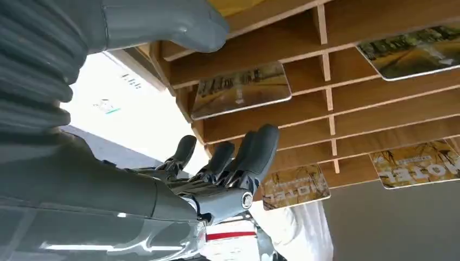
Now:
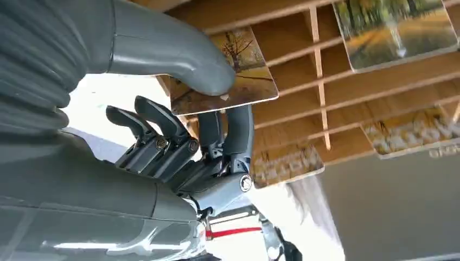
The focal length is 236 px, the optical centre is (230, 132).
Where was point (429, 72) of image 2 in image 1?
[438, 110]
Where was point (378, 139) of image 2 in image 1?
[384, 170]
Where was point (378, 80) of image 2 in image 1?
[388, 114]
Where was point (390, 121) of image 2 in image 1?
[398, 153]
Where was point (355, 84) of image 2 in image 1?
[365, 116]
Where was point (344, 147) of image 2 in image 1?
[353, 172]
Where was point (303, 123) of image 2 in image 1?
[313, 150]
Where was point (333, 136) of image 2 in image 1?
[342, 162]
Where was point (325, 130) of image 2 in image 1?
[334, 157]
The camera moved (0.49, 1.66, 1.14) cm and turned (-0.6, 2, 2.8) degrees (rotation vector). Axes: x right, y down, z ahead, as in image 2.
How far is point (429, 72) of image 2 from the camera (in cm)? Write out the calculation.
Match in image 1: (438, 110)
Lens distortion: small
With the camera's turn undone = (438, 110) rotated by (0.6, -2, -2.8) degrees = (423, 99)
Shift in y = 99 - 72 = 27 px
Pixels from centre = 99 - 132 = -33 px
Depth = (focal length × move down - pixels from centre × move ahead) / shift = (236 × 1.66 - (-33) × 1.14) / 27 = (391.76 - (-37.62)) / 27 = 429.38 / 27 = 15.9 cm
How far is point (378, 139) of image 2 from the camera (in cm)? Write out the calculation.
Match in image 1: (384, 170)
Lens distortion: small
With the camera's turn undone = (384, 170) rotated by (0.6, -2, -2.8) degrees = (374, 159)
Shift in y = 159 - 139 = 20 px
Pixels from centre = 159 - 132 = 27 px
Depth = (focal length × move down - pixels from centre × move ahead) / shift = (236 × 1.66 - 27 × 1.14) / 20 = (391.76 - 30.78) / 20 = 360.98 / 20 = 18.0 cm
